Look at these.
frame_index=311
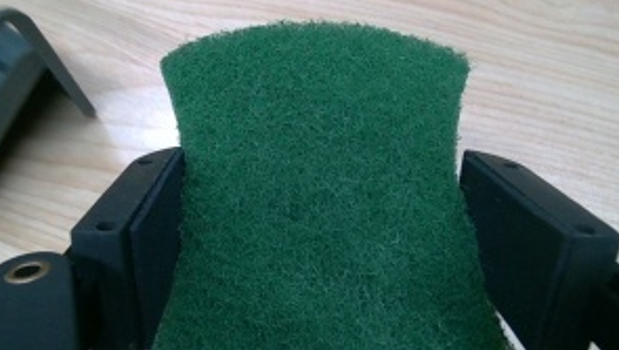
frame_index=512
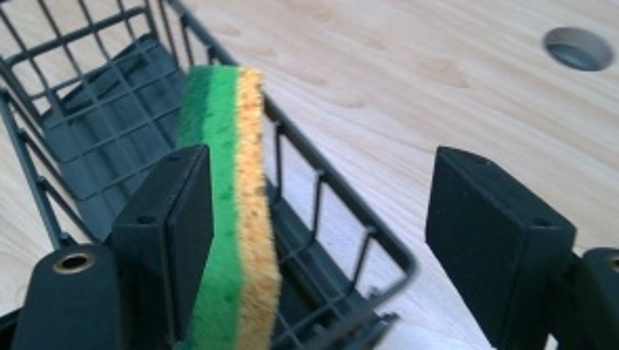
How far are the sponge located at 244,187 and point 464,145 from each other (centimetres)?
Somewhere around 19.7 cm.
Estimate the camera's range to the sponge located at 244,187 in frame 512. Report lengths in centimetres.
About 13.8 cm.
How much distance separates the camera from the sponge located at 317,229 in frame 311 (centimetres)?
The depth is 8.8 cm.
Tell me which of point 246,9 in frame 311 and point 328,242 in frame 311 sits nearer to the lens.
Point 328,242 in frame 311 is closer.
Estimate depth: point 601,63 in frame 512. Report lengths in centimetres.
Roughly 35.2 cm from the viewpoint.
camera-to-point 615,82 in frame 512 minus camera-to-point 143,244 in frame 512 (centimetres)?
26.0 cm behind.
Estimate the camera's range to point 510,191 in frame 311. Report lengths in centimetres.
Its depth is about 8.2 cm.
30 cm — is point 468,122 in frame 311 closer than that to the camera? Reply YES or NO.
YES
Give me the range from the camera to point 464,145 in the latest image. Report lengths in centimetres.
Roughly 29.5 cm.
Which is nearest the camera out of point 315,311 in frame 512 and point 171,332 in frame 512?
Point 171,332 in frame 512 is in front.
